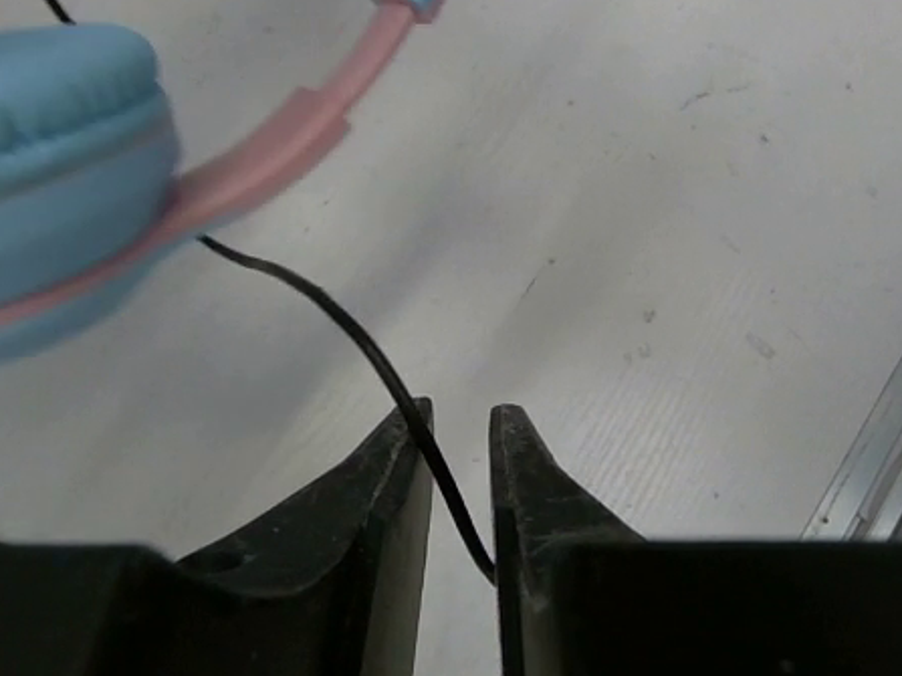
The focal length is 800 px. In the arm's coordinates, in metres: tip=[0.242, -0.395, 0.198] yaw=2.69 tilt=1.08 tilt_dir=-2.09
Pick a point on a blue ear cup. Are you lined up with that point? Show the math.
Blue ear cup: pixel (17, 152)
Going straight down, the gripper lands at: (423, 456)
Error right in the image ≈ -0.074 m
Error up in the image ≈ 0.040 m
Image right, in the arm's axes = (cos(yaw), sin(yaw)) = (cos(2.69), sin(2.69)) = (-0.900, 0.436)
Image up, in the arm's axes = (-sin(yaw), cos(yaw)) = (-0.436, -0.900)
Move = error right × image right + error up × image up = -0.074 × (-0.900, 0.436) + 0.040 × (-0.436, -0.900) = (0.049, -0.068) m
New position = tip + move = (0.242, -0.395) + (0.049, -0.068) = (0.291, -0.463) m
Length of the move = √(0.049² + (-0.068)²) = 0.084 m
Lined up (within 0.02 m)? 0.084 ≥ 0.02, so no
